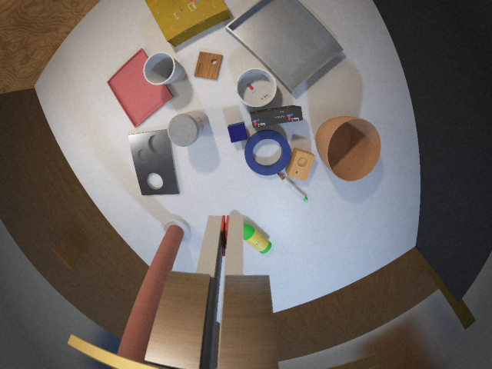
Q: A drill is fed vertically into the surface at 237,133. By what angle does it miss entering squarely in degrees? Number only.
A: 0
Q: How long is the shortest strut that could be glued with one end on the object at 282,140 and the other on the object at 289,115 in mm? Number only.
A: 20
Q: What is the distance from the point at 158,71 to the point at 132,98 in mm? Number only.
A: 122
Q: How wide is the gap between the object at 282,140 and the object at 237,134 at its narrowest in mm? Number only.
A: 6
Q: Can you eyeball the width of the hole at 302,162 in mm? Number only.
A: 25
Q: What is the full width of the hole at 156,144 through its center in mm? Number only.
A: 51
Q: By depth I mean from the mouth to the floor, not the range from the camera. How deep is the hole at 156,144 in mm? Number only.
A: 10
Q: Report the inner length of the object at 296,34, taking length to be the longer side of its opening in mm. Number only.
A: 212
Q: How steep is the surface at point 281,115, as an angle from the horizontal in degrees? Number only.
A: 0
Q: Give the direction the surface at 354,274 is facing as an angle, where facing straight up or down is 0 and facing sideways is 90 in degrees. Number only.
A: 0
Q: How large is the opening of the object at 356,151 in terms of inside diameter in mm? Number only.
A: 141
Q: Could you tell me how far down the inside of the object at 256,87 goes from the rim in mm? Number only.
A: 47
